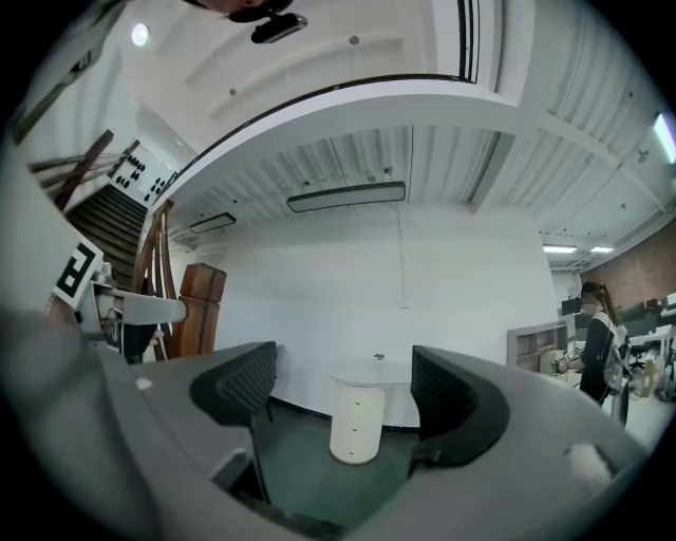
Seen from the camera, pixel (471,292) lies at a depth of 132.9 centimetres.
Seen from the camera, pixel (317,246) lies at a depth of 198.0 centimetres.
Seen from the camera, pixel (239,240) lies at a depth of 249.4 centimetres.
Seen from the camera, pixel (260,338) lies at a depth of 176.6 centimetres.
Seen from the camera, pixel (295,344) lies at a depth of 163.2 centimetres.
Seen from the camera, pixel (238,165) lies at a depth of 116.4 centimetres.
